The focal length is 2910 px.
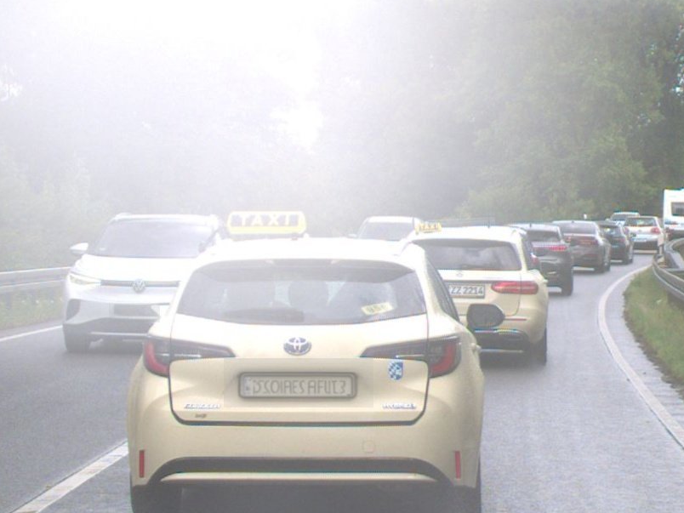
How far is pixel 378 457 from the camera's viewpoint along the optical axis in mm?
13423

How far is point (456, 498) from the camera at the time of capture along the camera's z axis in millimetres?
13606

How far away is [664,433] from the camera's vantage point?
69.3 ft

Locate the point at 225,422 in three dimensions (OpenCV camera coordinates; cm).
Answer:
(-54, 76, 1348)

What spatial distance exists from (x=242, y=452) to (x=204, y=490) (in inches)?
10.0

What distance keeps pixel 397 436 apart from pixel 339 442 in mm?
265

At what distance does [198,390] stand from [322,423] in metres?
0.65

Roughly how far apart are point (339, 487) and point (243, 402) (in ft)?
1.94

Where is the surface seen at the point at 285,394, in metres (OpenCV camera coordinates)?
(-0.26, 0.63, 13.47)

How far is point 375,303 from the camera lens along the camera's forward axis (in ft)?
46.9

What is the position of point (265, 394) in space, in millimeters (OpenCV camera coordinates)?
(-351, 635, 13527)

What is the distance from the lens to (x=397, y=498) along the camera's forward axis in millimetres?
13584

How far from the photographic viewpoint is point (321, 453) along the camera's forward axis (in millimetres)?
13417

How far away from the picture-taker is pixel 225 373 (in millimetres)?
13517

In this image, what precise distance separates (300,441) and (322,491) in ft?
0.80

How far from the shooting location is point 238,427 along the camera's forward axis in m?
13.5

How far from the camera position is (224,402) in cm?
1350
